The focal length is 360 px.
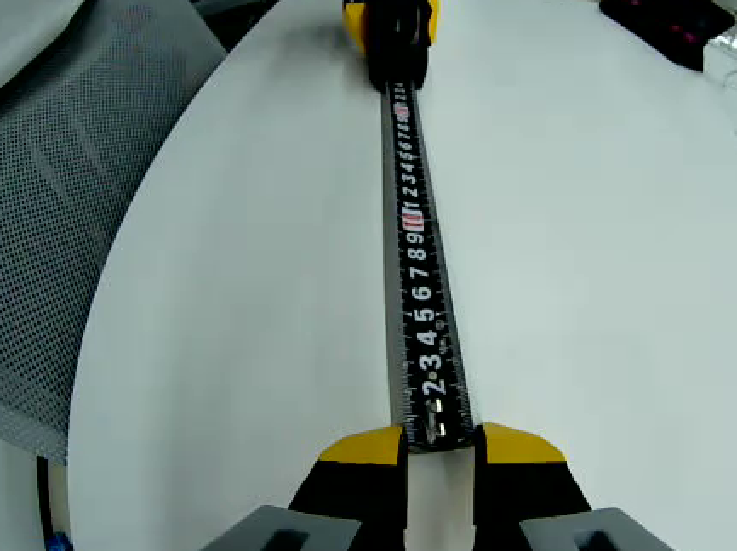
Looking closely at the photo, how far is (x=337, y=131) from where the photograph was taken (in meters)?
0.23

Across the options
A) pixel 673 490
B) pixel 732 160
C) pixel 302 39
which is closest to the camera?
pixel 673 490

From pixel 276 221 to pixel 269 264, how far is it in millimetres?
27

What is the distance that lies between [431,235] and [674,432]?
151mm

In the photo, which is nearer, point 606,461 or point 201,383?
point 606,461

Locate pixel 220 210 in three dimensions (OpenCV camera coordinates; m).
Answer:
(-0.088, -0.036, 0.198)

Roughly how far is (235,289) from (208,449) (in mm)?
76

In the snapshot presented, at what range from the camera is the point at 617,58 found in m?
0.29

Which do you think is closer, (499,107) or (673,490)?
(673,490)

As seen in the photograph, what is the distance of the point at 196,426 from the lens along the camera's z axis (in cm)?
13.5

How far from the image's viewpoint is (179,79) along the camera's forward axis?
0.991 feet

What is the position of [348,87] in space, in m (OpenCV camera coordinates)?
(-0.022, -0.152, 0.266)

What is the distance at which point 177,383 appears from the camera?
145mm

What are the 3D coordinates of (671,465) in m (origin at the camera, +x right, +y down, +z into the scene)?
(0.123, 0.088, 0.098)

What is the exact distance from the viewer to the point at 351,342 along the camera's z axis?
14.9 centimetres

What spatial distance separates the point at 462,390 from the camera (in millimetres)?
122

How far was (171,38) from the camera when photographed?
0.925 ft

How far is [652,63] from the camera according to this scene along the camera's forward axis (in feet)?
0.94

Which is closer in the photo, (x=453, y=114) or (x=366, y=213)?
(x=366, y=213)

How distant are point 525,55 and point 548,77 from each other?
0.166 feet

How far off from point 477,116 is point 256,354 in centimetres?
21.0

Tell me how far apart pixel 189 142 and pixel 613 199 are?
305 millimetres

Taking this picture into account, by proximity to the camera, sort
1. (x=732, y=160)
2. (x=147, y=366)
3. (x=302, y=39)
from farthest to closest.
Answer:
(x=302, y=39), (x=732, y=160), (x=147, y=366)
